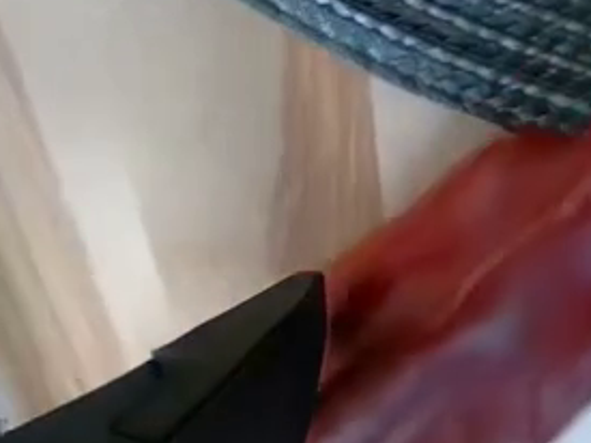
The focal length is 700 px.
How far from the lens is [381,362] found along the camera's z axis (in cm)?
10.2

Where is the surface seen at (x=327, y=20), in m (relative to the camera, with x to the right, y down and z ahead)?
(0.005, -0.030, 0.103)

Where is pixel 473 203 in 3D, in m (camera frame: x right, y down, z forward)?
(0.026, -0.003, 0.099)

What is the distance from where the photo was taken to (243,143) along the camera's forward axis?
12.0cm

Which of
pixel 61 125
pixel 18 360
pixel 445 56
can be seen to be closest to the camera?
pixel 445 56

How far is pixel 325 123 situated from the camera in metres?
0.114

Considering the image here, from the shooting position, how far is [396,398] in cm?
10.2

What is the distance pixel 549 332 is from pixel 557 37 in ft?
0.138

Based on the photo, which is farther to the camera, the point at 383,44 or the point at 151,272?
the point at 151,272

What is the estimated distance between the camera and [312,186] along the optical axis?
12.1 cm

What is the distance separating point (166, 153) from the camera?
0.126 m

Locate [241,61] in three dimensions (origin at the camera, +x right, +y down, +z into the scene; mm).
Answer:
(-8, -25, 112)

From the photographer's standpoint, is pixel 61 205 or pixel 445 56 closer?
pixel 445 56

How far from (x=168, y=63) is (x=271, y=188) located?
0.086 ft

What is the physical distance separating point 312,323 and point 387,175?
30 millimetres

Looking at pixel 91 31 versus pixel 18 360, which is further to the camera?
pixel 18 360

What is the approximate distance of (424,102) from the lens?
0.106 metres

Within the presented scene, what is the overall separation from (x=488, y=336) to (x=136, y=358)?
0.086 m

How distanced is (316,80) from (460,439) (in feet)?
0.194

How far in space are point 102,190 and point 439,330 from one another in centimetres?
6.9

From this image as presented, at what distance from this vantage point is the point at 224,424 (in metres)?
0.073

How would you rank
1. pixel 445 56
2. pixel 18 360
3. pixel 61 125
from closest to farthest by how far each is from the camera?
pixel 445 56
pixel 61 125
pixel 18 360

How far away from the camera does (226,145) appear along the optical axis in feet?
0.399
